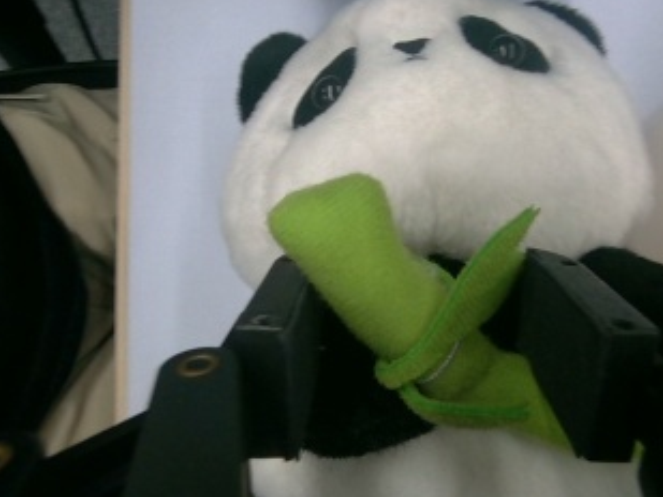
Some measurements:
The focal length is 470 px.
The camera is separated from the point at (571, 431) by 7 centimeters.
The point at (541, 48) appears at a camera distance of 12 centimeters.
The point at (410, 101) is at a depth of 10 centimeters.
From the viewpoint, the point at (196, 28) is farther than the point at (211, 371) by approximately 18 centimeters.
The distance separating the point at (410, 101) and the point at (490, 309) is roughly 5 centimeters.
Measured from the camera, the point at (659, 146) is 22 centimeters away.
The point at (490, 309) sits 9 centimeters from the camera.
